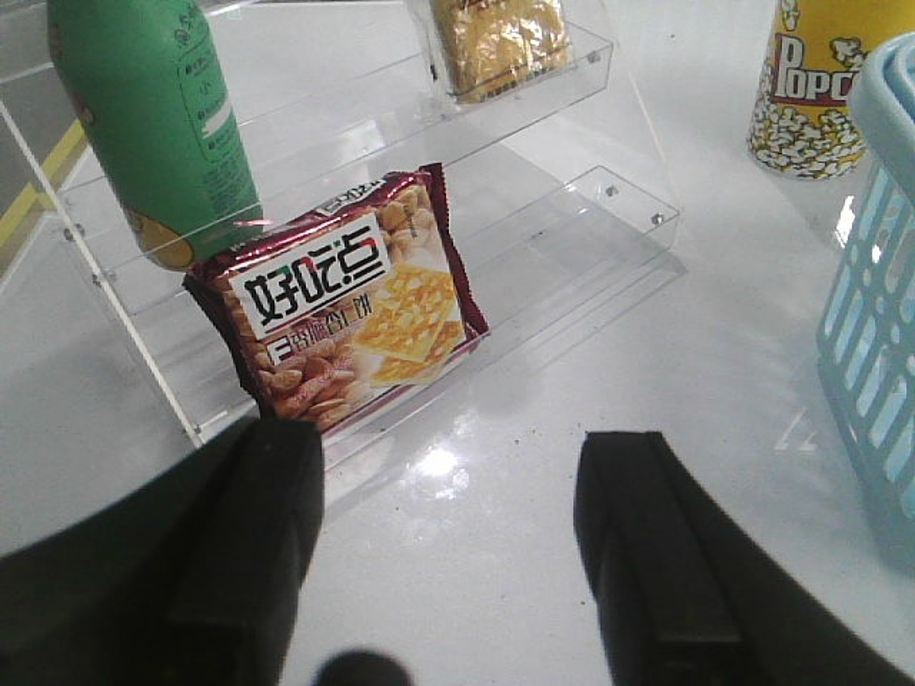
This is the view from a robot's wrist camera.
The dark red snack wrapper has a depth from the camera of 357 mm.
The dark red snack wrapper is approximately 134 mm in width.
